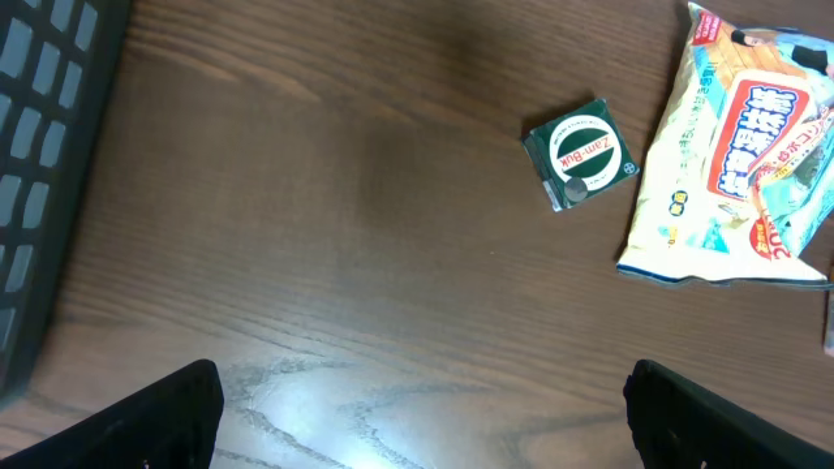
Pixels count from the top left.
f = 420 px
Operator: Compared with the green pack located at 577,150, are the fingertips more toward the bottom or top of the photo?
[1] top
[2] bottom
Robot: 2
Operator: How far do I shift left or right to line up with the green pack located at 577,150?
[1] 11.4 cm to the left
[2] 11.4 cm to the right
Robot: 2
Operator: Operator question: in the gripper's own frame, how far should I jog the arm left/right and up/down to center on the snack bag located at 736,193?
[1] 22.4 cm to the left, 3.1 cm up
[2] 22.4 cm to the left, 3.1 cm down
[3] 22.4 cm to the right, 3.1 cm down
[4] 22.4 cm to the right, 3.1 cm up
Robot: 3
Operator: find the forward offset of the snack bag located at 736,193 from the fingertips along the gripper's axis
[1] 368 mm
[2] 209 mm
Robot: 2
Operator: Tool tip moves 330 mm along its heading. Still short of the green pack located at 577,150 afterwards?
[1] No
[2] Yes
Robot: 1
